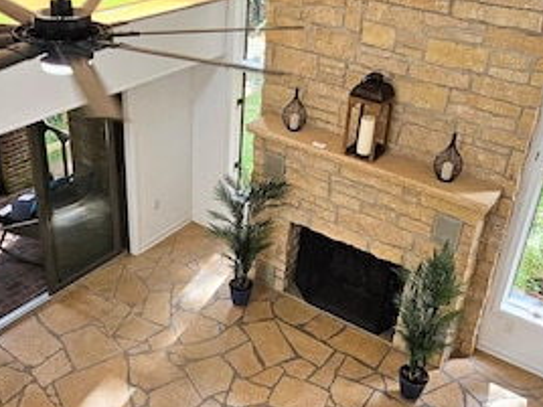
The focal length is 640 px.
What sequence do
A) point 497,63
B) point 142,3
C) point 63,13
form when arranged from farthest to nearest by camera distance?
point 142,3, point 497,63, point 63,13

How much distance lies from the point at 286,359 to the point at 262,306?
830 mm

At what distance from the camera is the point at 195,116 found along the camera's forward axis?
7735 millimetres

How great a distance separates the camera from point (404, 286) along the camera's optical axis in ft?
20.4

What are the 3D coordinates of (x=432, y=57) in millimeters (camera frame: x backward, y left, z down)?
(-5488, -1376, -1264)

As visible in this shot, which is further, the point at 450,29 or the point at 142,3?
the point at 142,3

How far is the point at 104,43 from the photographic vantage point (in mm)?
2430

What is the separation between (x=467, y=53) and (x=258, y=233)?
2775mm

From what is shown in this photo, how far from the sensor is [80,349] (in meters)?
6.27

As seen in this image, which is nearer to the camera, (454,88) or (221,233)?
(454,88)

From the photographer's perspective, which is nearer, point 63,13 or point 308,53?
point 63,13

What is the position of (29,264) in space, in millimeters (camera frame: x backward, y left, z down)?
(-7532, 2882, 708)

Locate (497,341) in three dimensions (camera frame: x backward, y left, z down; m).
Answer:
(-6.53, -2.24, 1.35)

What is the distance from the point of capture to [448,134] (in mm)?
5696

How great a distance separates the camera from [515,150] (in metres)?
5.46

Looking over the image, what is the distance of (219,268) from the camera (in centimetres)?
757

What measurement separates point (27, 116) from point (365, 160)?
9.83ft

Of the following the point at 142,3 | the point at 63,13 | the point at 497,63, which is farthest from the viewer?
the point at 142,3

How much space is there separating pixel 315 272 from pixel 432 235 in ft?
5.25

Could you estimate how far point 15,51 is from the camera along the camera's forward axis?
88.8 inches

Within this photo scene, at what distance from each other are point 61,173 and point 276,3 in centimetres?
291

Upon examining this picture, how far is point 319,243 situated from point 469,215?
72.6 inches

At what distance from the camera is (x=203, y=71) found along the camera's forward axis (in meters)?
7.39
